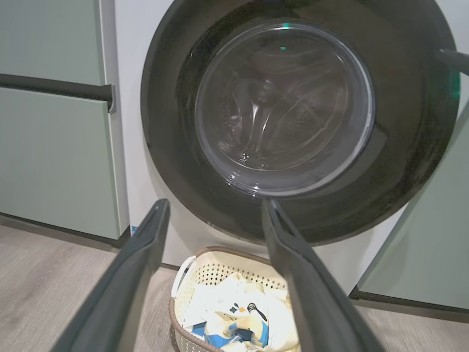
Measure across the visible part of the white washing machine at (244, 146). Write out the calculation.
Actual size ≈ 56.8 cm
Endpoints: (124, 146), (445, 146)
Apparent size = 445 - 124 = 321 px
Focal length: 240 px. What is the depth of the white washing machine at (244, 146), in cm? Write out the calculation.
Distance = focal length × actual size / apparent size = 240 × 56.8 / 321 = 42.5 cm
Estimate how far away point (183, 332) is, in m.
0.397
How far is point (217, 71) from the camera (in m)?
0.426
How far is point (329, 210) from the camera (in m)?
0.459
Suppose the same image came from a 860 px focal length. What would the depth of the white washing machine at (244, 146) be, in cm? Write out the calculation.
Distance = focal length × actual size / apparent size = 860 × 56.8 / 321 = 152.2 cm
